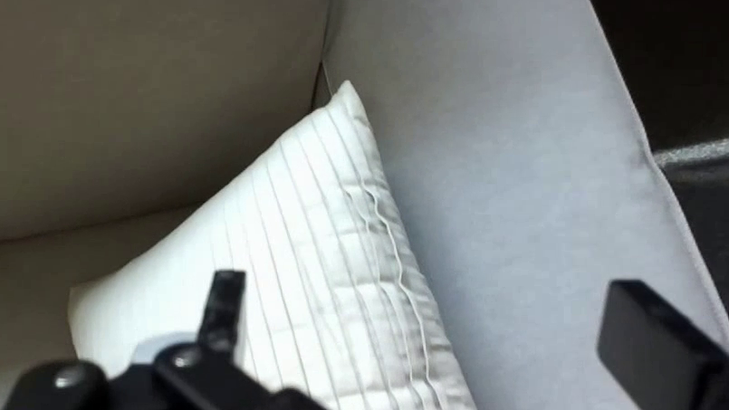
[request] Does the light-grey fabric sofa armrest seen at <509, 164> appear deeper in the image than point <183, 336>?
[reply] yes
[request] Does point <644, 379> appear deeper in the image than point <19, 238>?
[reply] no
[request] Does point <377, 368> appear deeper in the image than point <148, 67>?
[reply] no
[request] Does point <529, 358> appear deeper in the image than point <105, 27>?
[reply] yes
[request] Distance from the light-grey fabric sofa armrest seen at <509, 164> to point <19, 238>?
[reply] Looks like 41 cm.
